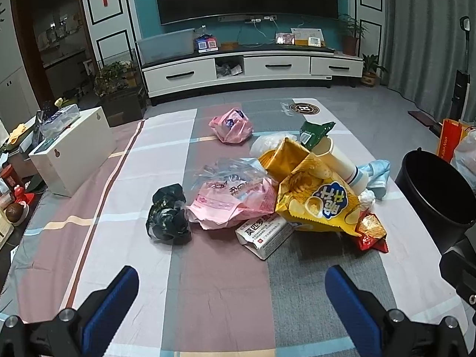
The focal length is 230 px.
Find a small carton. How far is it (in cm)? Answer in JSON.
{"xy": [264, 238], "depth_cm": 26.9}
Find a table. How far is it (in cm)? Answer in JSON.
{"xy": [225, 317], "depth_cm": 22.8}
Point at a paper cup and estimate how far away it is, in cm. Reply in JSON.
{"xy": [346, 167], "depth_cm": 26.0}
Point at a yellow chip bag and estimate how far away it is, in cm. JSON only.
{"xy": [318, 199], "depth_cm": 21.9}
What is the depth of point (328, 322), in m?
0.209
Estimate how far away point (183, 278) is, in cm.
26.6
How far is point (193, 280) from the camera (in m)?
0.263
